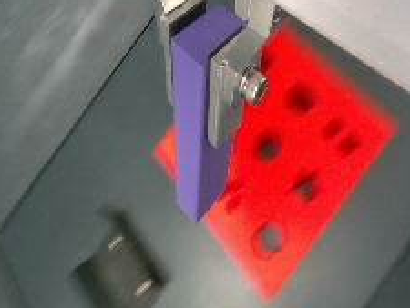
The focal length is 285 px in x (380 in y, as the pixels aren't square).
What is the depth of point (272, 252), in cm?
41.1
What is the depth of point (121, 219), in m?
0.46
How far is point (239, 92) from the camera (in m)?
0.11
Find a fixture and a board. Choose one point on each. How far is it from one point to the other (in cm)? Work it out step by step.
Fixture: pixel (126, 273), depth ≈ 46.4 cm
Board: pixel (299, 143), depth ≈ 38.7 cm
Gap in the image plane ≈ 29.8 cm
Depth gap = 46.4 − 38.7 = 7.7 cm
Straight-line distance = √(gap in the image plane² + depth gap²) = √(29.8² + 7.7²) = 30.8 cm
